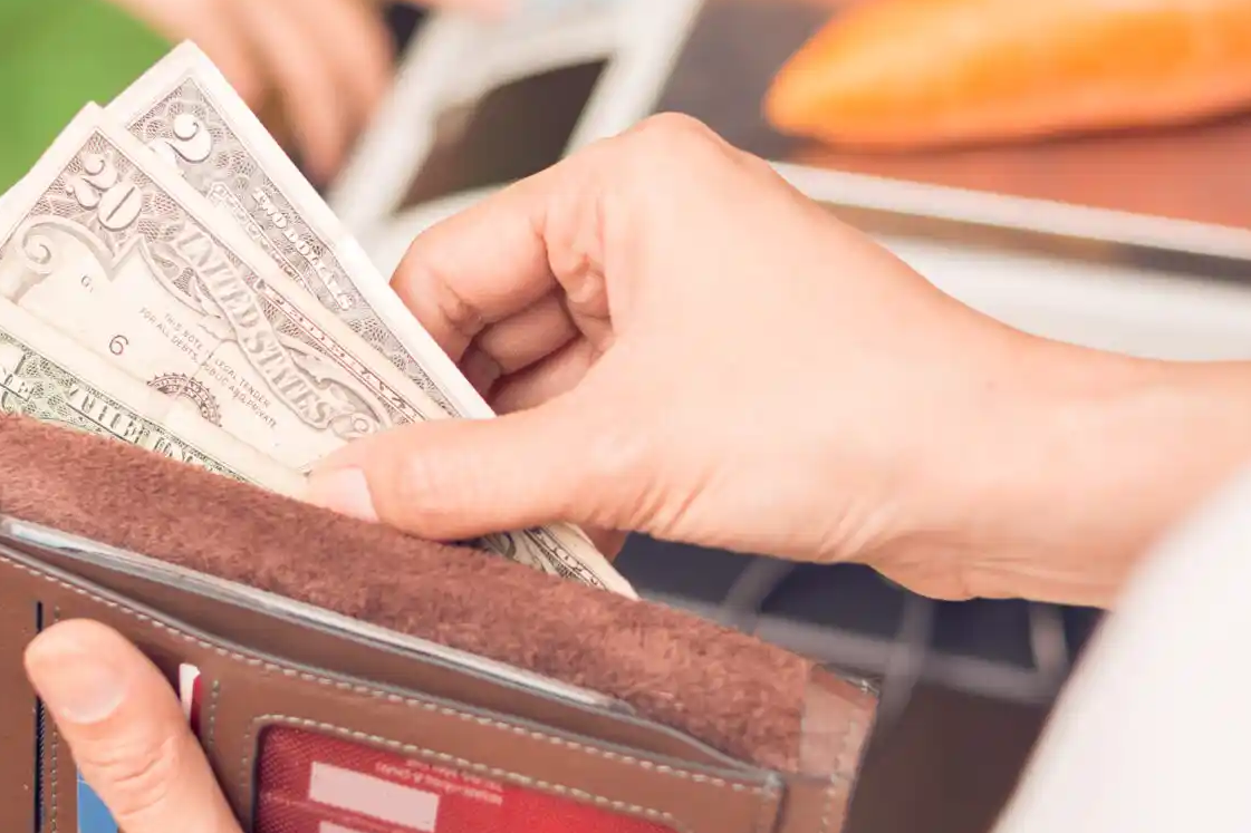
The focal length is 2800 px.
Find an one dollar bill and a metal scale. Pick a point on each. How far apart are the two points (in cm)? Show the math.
One dollar bill: pixel (305, 248), depth: about 50.3 cm
Metal scale: pixel (996, 228), depth: about 60.3 cm
Offset across the image: about 14.3 cm
Depth offset = 60.3 - 50.3 = 10.0 cm
Distance = sqrt(offset across the image^2 + depth offset^2) = sqrt(14.3^2 + 10.0^2) = 17.4 cm
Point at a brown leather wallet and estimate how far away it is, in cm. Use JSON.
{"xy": [321, 725], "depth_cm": 45.1}
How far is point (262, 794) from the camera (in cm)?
46.7
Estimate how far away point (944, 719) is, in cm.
63.7
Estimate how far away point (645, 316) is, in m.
0.478
